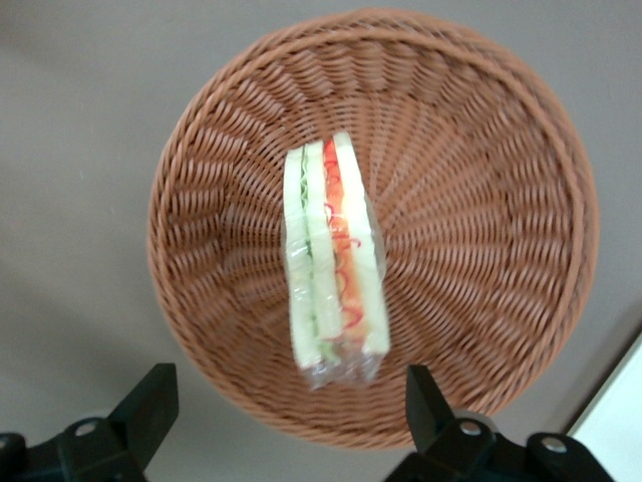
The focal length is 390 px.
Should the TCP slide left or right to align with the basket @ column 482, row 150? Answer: right
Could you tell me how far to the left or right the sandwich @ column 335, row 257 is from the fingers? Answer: right by 2cm
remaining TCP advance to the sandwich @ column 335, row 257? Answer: approx. 5cm
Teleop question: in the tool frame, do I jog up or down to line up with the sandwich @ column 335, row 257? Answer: up
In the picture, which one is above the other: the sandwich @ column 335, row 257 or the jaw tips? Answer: the sandwich @ column 335, row 257
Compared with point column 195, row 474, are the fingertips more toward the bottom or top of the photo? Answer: top
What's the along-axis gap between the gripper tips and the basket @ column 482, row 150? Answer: approx. 13cm
